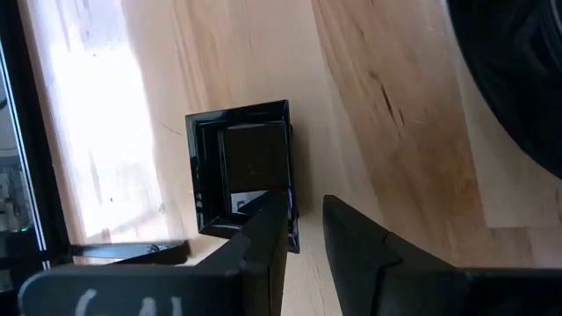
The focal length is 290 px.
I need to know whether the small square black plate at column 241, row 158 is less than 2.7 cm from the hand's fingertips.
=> No
